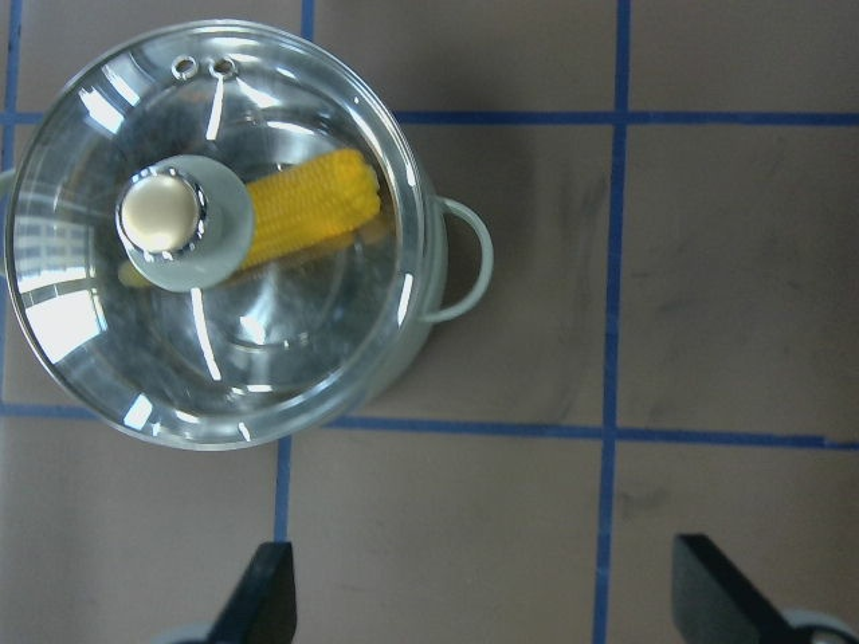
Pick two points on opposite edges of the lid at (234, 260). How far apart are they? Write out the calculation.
Physical size: about 24.5 cm
Opposite edges: (78, 74), (357, 406)
Size in the image = sqrt((357 - 78)^2 + (406 - 74)^2) = 434 px
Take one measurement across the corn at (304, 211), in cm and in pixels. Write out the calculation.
Physical size: about 5.0 cm
Opposite edges: (292, 169), (315, 246)
Size in the image = sqrt((315 - 292)^2 + (246 - 169)^2) = 80 px
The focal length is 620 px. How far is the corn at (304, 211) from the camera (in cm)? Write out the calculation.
Depth = focal length * physical size / size in the image = 620 * 5.0 / 80 = 38.8 cm
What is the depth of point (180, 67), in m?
0.36
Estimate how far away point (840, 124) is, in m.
0.44
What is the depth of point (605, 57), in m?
0.46
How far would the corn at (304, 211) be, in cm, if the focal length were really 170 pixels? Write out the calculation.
Depth = focal length * physical size / size in the image = 170 * 5.0 / 80 = 10.6 cm
